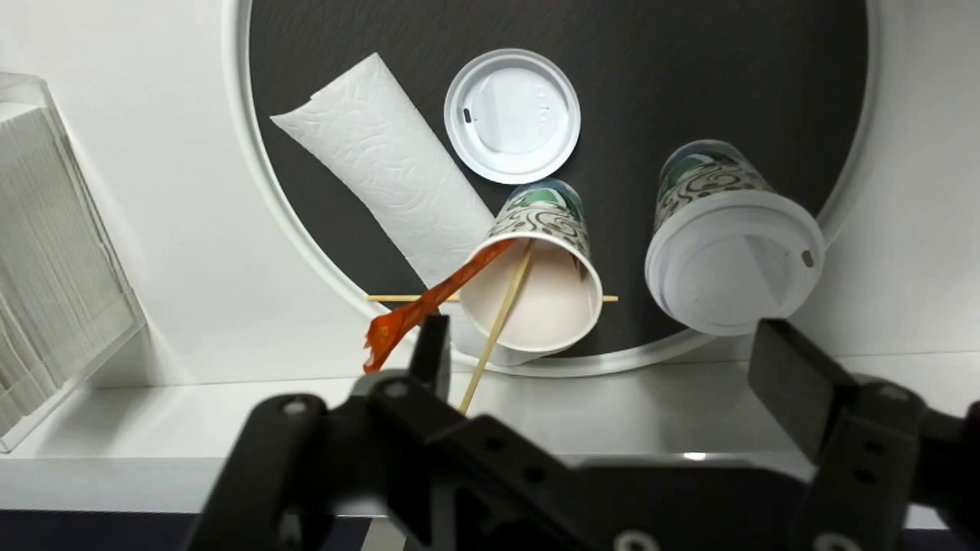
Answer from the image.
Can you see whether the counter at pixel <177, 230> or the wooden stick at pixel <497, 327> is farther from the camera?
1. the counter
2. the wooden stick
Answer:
1. the counter
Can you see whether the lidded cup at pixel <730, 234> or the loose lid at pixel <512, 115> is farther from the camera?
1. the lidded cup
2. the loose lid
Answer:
2. the loose lid
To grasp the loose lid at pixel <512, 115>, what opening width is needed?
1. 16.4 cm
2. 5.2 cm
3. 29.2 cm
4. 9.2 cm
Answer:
4. 9.2 cm
